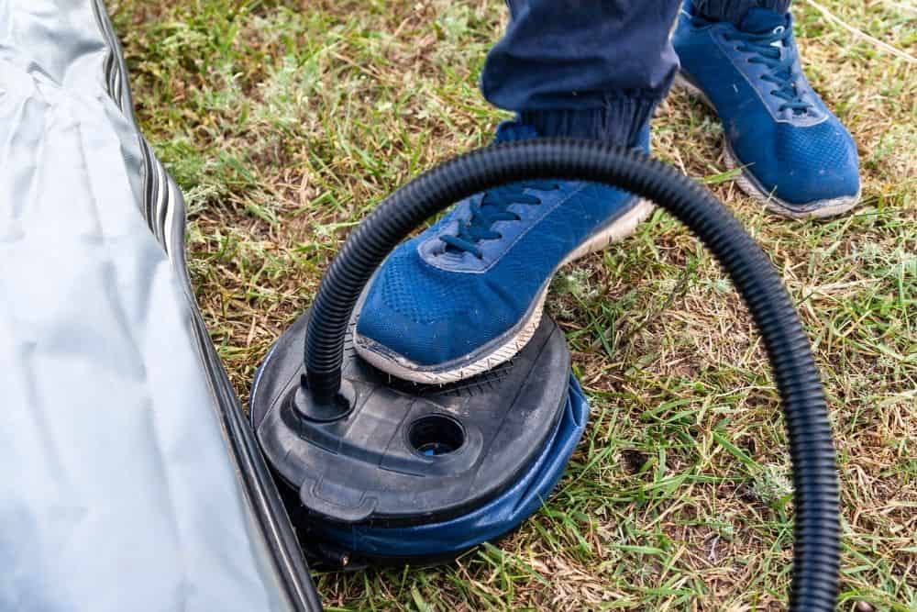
Find the depth of the shoe sole at 513,335. (in centimetres) Reply in plain English.
The picture puts the shoe sole at 513,335 at a depth of 88.7 cm.
Distance of the elastic pant cuff at 596,119 relative to the shoe sole at 513,335 (centimetres)? Reply in plain English.
Going straight from the shoe sole at 513,335 to the elastic pant cuff at 596,119 covers 16.2 cm.
Is the elastic pant cuff at 596,119 more than 200 cm from where the picture was taken?
No
what is distance of the blue sneaker at 486,273 to the camera
(in centimetres) Reply in plain English.
The depth at the blue sneaker at 486,273 is 88.0 cm.
